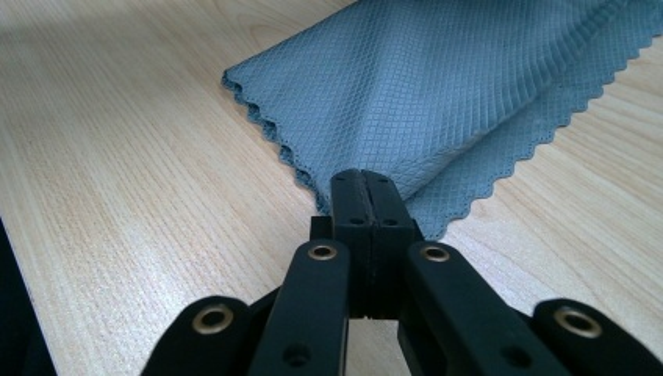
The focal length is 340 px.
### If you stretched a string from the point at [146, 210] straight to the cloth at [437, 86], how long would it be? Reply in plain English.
The distance is about 0.135 meters.

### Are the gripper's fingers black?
Yes, the gripper's fingers are black.

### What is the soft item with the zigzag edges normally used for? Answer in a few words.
Wiping or cleaning surfaces

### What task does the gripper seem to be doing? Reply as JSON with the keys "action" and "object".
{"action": "grasping or moving", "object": "blue cloth"}

